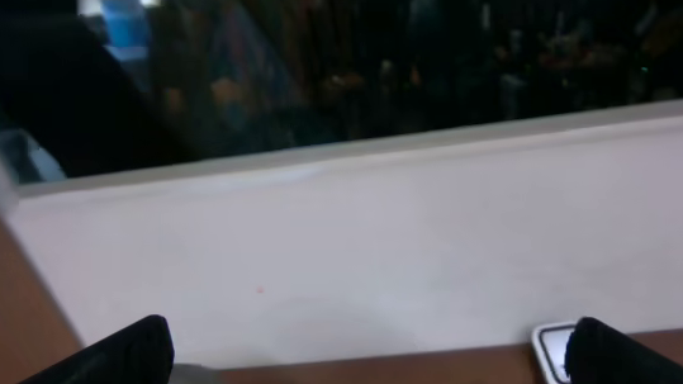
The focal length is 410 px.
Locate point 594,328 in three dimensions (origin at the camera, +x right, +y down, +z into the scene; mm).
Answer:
(52, 28, 81)

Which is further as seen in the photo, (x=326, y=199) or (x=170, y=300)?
(x=170, y=300)

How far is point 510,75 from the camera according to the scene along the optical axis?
21.27 inches

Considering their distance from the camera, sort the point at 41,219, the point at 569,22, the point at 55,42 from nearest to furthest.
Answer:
the point at 569,22 → the point at 55,42 → the point at 41,219

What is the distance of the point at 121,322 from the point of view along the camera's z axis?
71.8 centimetres

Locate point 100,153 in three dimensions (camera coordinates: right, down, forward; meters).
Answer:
(-0.352, -0.056, 0.623)

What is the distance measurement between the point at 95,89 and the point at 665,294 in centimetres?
89.9

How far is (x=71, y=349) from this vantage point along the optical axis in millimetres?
708

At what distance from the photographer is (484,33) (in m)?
0.519

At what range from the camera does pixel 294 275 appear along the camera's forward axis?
0.650 metres

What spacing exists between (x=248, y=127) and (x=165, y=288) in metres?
0.304

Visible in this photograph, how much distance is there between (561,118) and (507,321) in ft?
1.093

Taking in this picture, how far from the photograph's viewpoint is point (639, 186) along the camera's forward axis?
0.540m

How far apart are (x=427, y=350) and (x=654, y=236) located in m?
0.394

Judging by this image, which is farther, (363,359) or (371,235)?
(363,359)

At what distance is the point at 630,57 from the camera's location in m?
0.521

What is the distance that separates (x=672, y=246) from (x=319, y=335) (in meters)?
0.564

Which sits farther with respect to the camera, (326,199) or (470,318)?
(470,318)

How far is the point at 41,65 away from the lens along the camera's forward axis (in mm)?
569

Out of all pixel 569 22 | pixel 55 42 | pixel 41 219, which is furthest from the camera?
pixel 41 219

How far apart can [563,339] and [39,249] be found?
2.637 ft

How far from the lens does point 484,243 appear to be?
0.597m

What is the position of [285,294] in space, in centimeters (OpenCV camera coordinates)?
(-8.9, 16.5, 66.8)
